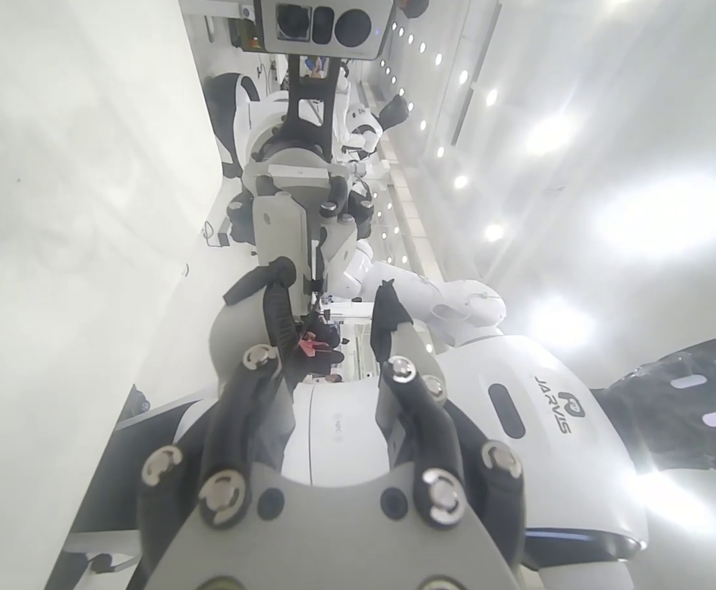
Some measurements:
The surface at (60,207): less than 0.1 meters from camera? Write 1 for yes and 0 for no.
0
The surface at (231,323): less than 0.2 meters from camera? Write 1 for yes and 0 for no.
1
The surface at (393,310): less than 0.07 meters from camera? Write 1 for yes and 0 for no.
0
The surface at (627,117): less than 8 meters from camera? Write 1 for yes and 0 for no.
1
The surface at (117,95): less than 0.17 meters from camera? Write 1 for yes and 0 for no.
0
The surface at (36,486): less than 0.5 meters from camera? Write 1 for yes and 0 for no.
1
